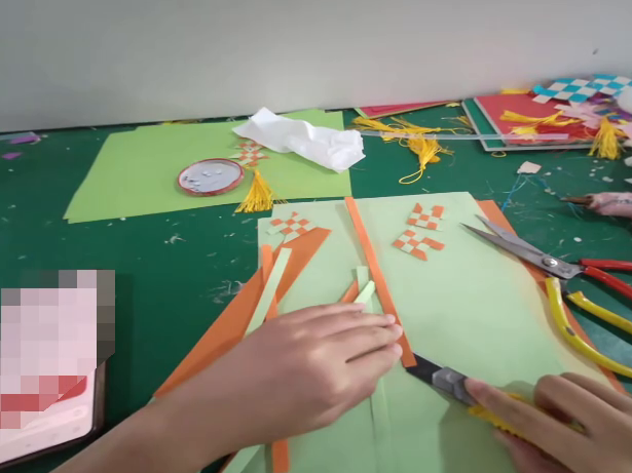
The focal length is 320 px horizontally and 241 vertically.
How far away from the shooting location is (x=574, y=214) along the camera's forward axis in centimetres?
29.1

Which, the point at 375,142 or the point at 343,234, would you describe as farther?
the point at 375,142

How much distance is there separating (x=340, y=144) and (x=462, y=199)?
0.165m

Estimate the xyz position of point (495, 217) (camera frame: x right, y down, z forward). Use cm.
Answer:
(17.8, -2.5, 29.7)

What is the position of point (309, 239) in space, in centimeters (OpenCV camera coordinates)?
(-0.5, 0.4, 30.7)

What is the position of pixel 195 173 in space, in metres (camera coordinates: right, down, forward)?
(-0.138, -0.098, 0.389)

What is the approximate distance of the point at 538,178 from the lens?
32.9 centimetres

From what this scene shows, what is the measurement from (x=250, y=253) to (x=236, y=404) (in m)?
0.171

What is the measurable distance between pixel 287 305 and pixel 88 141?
42.6cm

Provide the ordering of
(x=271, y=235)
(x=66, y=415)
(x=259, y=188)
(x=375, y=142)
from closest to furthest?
(x=66, y=415) < (x=271, y=235) < (x=259, y=188) < (x=375, y=142)

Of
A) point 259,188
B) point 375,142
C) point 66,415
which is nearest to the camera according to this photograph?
point 66,415

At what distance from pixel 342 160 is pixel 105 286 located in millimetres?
276

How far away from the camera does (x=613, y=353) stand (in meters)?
0.207

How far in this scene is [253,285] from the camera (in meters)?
0.276

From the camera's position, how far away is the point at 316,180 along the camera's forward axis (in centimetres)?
36.8

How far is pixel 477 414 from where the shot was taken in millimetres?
186

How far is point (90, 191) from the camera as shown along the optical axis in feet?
1.282

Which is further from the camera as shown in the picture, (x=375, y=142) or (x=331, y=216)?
(x=375, y=142)

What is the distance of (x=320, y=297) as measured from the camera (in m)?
0.261

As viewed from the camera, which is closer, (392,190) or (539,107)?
(392,190)

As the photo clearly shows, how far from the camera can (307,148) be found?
0.386 meters

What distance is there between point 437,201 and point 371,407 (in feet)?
0.808

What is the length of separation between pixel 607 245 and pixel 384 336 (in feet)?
0.793
